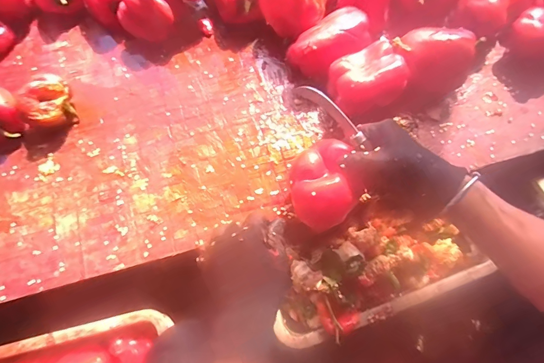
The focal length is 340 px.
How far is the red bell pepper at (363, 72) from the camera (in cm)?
49.1
